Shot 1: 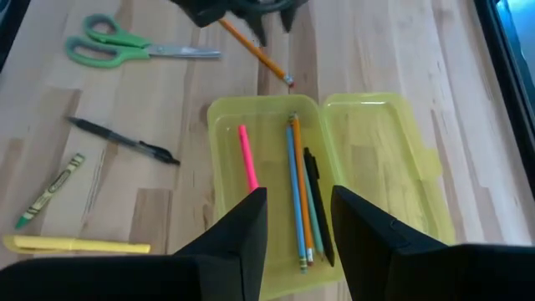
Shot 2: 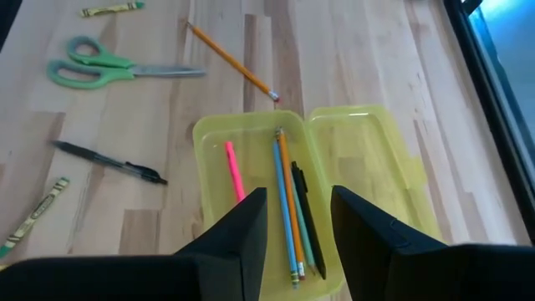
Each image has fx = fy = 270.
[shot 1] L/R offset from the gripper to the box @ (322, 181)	52 mm right.
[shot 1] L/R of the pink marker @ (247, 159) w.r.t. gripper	Left.
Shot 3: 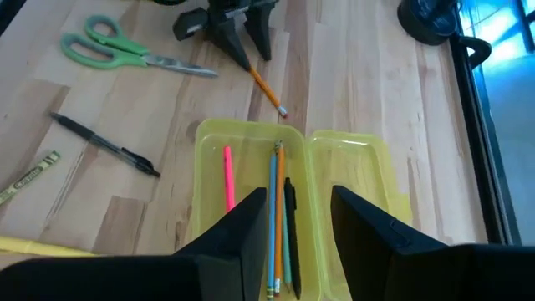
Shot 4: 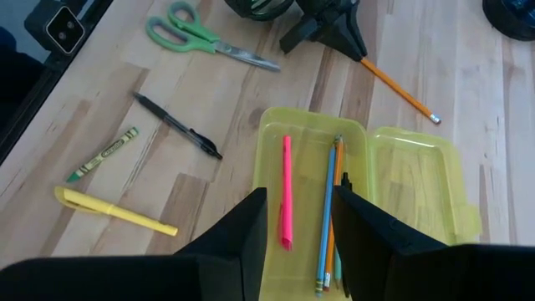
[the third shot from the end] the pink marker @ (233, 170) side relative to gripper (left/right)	Left.
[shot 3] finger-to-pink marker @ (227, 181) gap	228 mm.
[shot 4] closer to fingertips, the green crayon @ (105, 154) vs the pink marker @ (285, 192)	The pink marker.
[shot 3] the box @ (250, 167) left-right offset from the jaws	40 mm left.
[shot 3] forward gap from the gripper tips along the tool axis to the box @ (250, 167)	227 mm.
